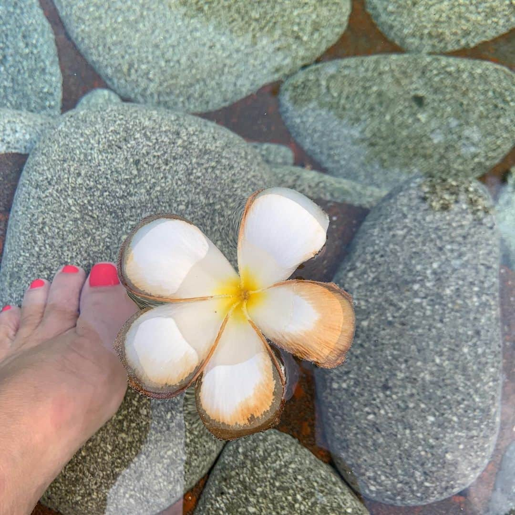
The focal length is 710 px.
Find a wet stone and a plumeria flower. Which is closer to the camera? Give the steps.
Wet stone: at (418, 350), depth: about 38.6 cm
Plumeria flower: at (231, 311), depth: about 28.2 cm
Compare the depths: 28.2 < 38.6
Closer to the camera: plumeria flower
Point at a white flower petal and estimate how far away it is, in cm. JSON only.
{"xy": [240, 383], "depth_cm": 27.7}
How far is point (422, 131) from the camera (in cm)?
46.3
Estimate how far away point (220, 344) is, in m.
0.280
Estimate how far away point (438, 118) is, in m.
0.460
